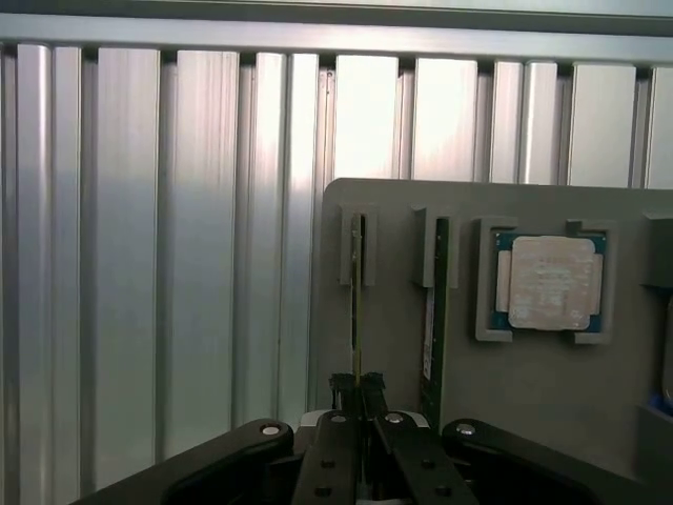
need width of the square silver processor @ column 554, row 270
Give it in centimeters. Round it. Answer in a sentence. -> The real-world width of the square silver processor @ column 554, row 270 is close to 5 centimetres.
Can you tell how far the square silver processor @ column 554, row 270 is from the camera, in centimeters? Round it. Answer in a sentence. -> The distance from the camera to the square silver processor @ column 554, row 270 comes out to 19 centimetres.
